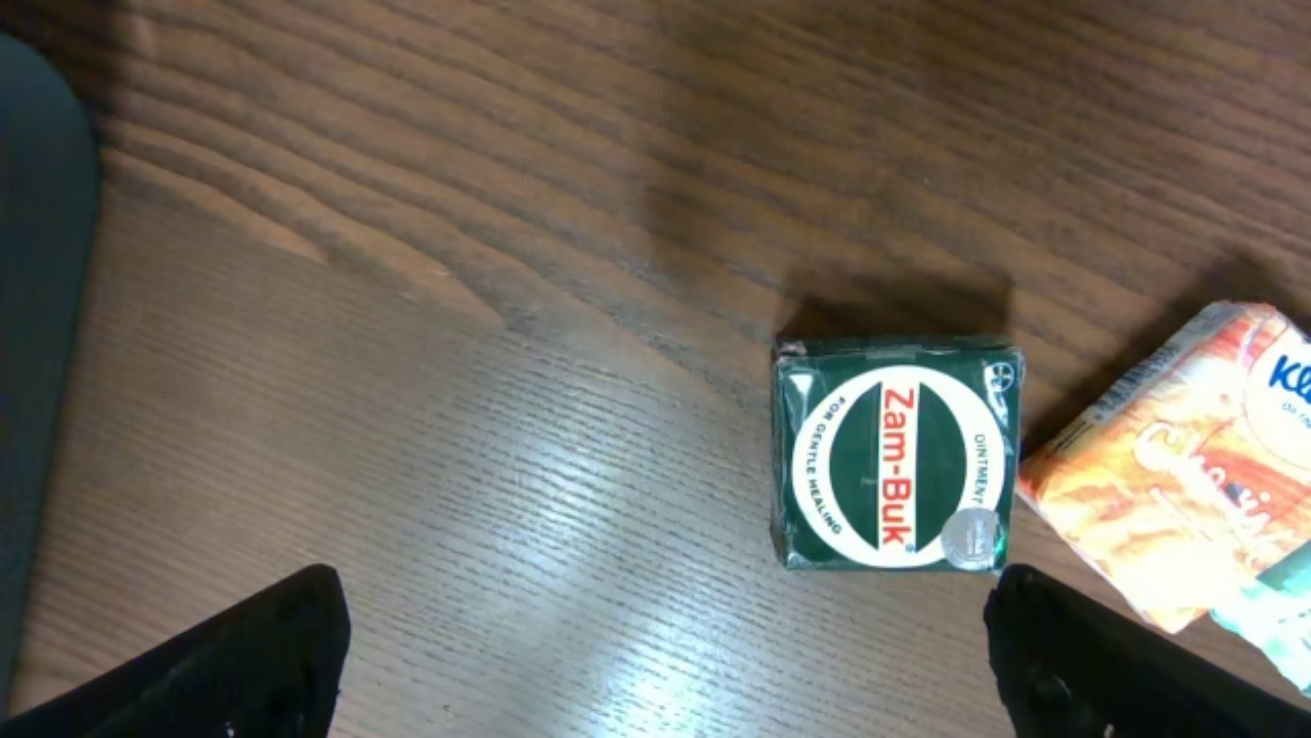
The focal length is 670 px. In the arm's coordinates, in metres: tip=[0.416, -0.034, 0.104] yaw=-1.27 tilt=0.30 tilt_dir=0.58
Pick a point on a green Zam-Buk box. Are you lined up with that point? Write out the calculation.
Green Zam-Buk box: at (894, 408)
Spot straight below the gripper: (689, 420)
Gap right in the picture ≈ 0.055 m
Gap up in the picture ≈ 0.011 m
Picture right, in the arm's axes = (cos(yaw), sin(yaw)) = (cos(-1.27), sin(-1.27)) = (0.296, -0.955)
Picture up, in the arm's axes = (-sin(yaw), cos(yaw)) = (0.955, 0.296)
Move = gap right × picture right + gap up × picture up = 0.055 × (0.296, -0.955) + 0.011 × (0.955, 0.296) = (0.027, -0.049) m
Goal = tip + move = (0.416, -0.034) + (0.027, -0.049) = (0.443, -0.083) m
Distance to move = √(0.027² + (-0.049)²) = 0.056 m
Lined up (within 0.02 m)? 0.056 ≥ 0.02, so no
